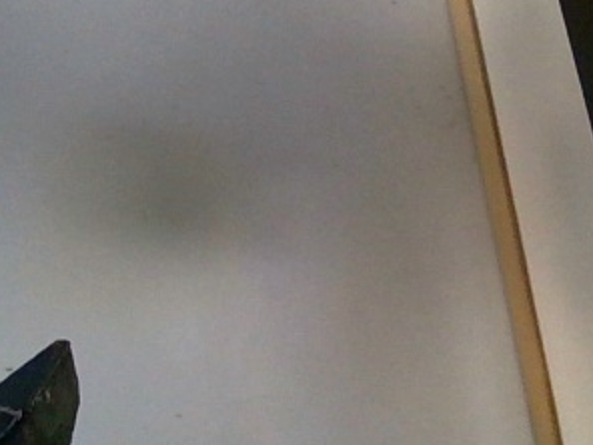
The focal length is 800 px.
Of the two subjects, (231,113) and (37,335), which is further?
(231,113)

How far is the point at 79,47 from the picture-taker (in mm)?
245

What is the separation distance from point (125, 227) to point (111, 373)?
0.042m

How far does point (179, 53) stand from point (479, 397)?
14.6 cm

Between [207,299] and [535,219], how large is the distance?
10.4cm

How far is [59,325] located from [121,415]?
3.0 centimetres

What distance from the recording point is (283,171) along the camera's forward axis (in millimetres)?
254

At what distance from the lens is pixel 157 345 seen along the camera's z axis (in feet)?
0.755

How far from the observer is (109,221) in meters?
0.235

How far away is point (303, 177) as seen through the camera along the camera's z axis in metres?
0.255

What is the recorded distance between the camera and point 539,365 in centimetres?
24.9

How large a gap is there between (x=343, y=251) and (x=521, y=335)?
2.52 inches

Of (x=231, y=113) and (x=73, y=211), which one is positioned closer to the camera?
(x=73, y=211)

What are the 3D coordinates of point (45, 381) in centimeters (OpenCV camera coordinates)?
(-2.9, 1.8, 9.4)

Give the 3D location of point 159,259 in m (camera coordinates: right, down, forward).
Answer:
(-0.040, 0.011, 0.236)

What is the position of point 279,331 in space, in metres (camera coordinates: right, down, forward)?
(-0.005, 0.032, 0.241)

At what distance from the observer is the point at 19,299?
0.223 meters

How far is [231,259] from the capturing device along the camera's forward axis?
0.242m

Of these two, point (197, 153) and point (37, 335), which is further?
point (197, 153)

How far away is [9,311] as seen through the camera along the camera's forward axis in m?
0.221

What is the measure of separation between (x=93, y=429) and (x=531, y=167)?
15.1cm
